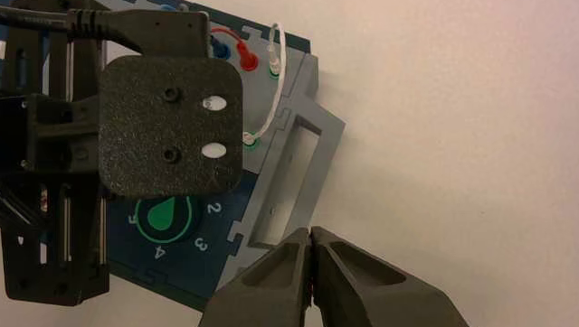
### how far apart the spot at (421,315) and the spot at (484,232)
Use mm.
317 millimetres.

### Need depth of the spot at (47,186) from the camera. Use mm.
177 millimetres.

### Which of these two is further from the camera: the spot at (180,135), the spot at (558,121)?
The spot at (558,121).

